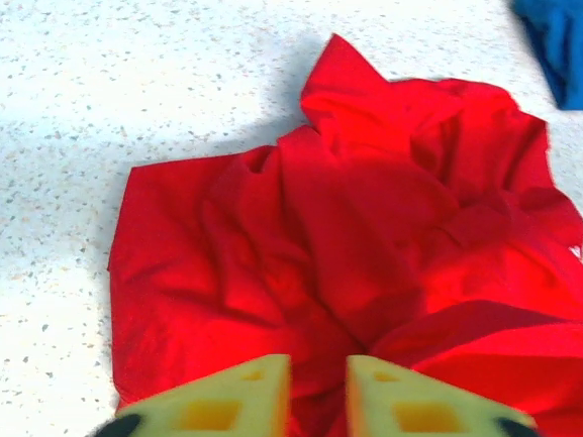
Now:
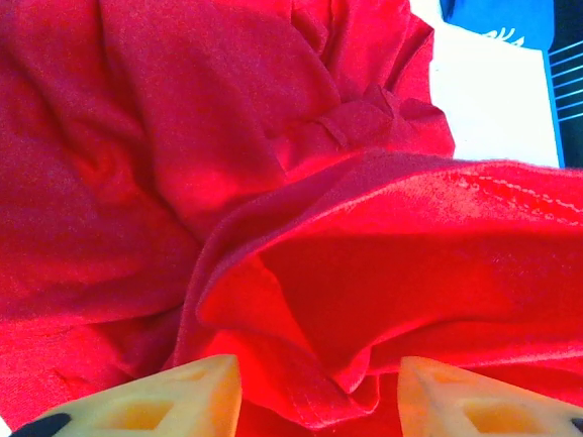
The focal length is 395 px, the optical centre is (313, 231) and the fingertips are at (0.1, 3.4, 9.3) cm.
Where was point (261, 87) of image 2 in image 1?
[390, 210]
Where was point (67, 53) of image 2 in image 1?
[263, 214]
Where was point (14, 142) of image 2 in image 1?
[234, 273]
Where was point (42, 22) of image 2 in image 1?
[251, 198]
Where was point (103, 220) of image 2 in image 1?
[285, 318]
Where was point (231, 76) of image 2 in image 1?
[368, 210]
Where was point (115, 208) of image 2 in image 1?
[292, 311]
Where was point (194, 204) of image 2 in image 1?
[346, 306]
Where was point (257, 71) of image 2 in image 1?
[386, 199]
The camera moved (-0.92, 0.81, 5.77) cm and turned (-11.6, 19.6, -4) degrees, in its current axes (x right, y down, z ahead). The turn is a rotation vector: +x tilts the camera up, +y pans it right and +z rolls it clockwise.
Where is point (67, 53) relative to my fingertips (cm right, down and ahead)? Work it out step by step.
Same point in image 1: (263, 214)
Lens distortion: small
Corrected for the turn = (263, 214) rotated by (11.6, -19.6, 4) degrees = (113, 115)
Parallax in y = 115 - 53 = 62 px
Pixels from centre = 115 - 231 = -116 px
Depth = (focal length × move down - pixels from centre × move ahead) / parallax = (395 × 0.81 - (-116) × 5.77) / 62 = (319.95 - (-669.32)) / 62 = 989.27 / 62 = 16.0 cm
Right of the camera ≈ -10.1 cm
Down from the camera ≈ -7.3 cm
Offset = (right, down, depth) - fingertips = (-10.1, -7.3, 16.0) - (0.1, 3.4, 9.3) = (-10.2, -10.7, 6.7) cm
Would closing now pinch that exact spot? no
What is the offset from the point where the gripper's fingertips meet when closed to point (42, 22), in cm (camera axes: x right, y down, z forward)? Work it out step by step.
Same point in image 1: (251, 198)
Lens distortion: small
Corrected for the turn = (251, 198) rotated by (11.6, -19.6, 4) degrees = (98, 94)
Parallax in y = 94 - 22 = 72 px
Pixels from centre = 94 - 231 = -137 px
Depth = (focal length × move down - pixels from centre × move ahead) / parallax = (395 × 0.81 - (-137) × 5.77) / 72 = (319.95 - (-790.49)) / 72 = 1110.44 / 72 = 15.4 cm
Right of the camera ≈ -10.7 cm
Down from the camera ≈ -8.3 cm
Offset = (right, down, depth) - fingertips = (-10.7, -8.3, 15.4) - (0.1, 3.4, 9.3) = (-10.8, -11.7, 6.1) cm
Would closing now pinch that exact spot? no
